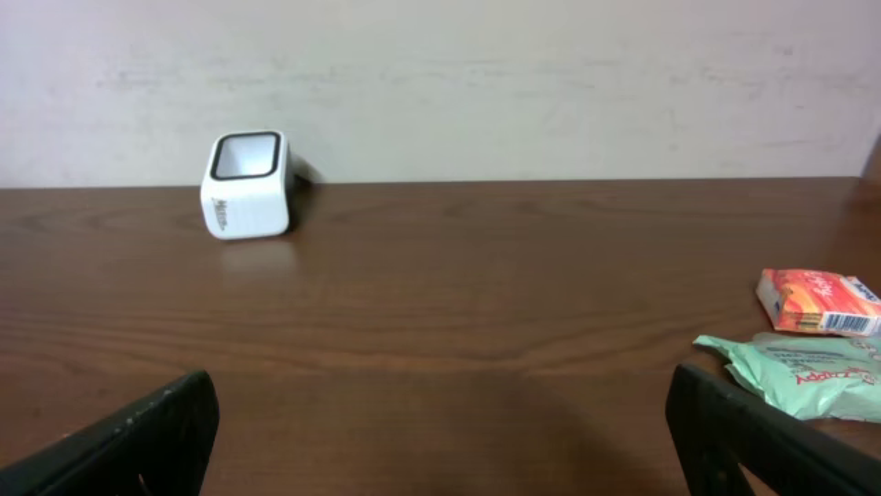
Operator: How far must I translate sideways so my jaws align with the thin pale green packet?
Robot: My estimate is 24.7 cm right.
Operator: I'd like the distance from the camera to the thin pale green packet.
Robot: It's about 29.2 cm away.
